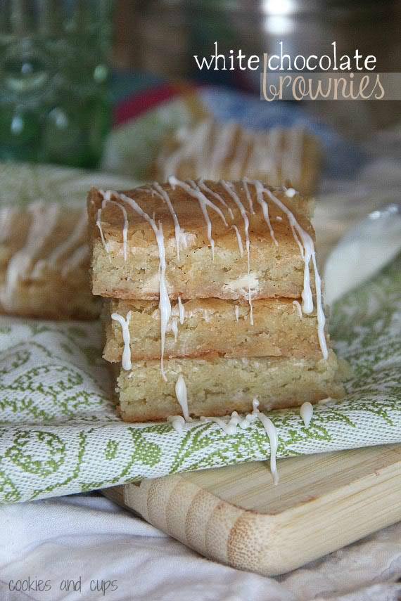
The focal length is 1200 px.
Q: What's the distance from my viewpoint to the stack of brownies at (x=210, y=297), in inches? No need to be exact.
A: Approximately 12 inches.
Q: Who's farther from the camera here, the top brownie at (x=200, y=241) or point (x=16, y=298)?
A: My answer is point (x=16, y=298).
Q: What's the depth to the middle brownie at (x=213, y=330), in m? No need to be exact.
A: About 0.30 meters.
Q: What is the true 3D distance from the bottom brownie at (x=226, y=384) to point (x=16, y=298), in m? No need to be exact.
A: It comes to 0.10 meters.
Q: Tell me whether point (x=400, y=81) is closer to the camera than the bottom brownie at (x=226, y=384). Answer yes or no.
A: No
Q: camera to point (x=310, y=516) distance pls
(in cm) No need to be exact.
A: About 27 centimeters.
